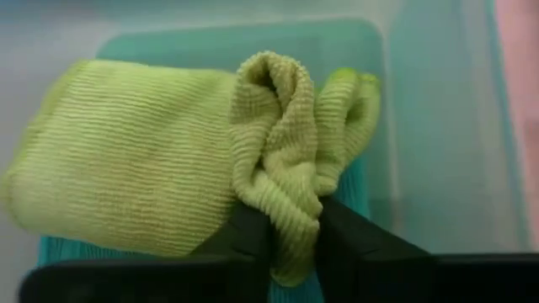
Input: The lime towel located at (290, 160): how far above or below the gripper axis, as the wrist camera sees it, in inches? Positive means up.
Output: +0.9
